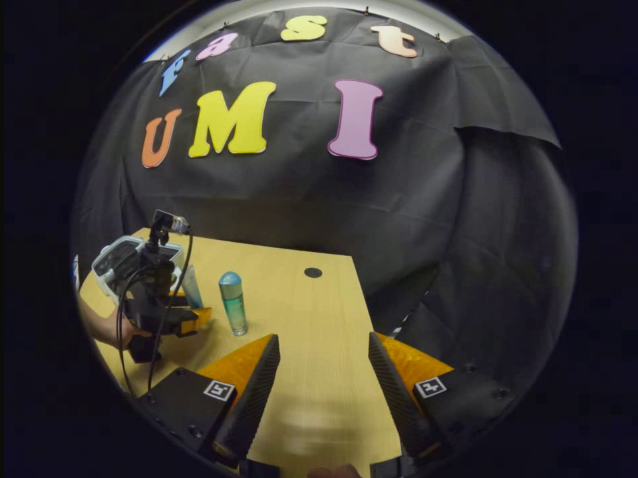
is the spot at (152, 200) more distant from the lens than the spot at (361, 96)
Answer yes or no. yes
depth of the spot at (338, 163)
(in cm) 67.8 centimetres
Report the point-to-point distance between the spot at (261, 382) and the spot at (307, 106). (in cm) 77.0 centimetres
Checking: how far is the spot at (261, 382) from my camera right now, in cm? 8.4 centimetres
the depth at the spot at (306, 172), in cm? 69.3 centimetres
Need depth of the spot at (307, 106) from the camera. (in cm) 59.3 centimetres
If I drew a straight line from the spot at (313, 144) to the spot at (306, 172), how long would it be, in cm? 11.0 centimetres
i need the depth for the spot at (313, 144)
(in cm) 65.1 centimetres
